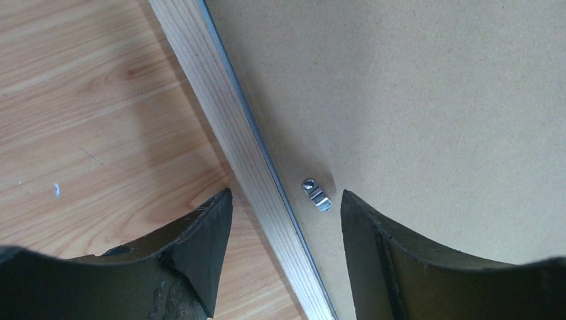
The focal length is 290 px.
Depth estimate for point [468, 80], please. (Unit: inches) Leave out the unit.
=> 6.1
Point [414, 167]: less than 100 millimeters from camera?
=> no
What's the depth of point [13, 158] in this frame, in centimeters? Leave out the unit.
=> 11.9
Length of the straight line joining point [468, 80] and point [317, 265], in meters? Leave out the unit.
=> 0.139
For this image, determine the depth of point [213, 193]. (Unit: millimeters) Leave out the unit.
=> 149
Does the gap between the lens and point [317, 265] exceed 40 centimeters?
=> no
